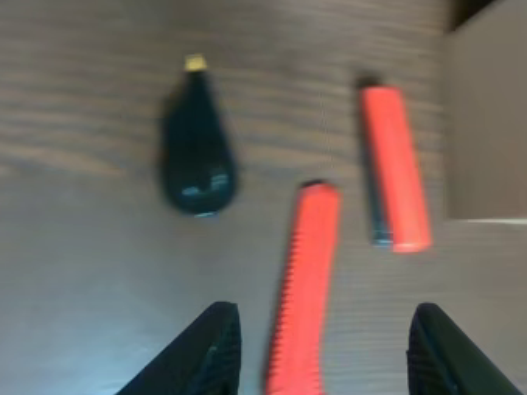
[request] what's the forward distance to the red stick at (305,297) from the fingertips along the gripper's pointing direction
In cm, please. Digits only.
[reply] 16.3
[request] How far to the left or right of where the gripper is pointing is the red stick at (305,297), in cm? Digits only. Positive means right.
[reply] -1.0
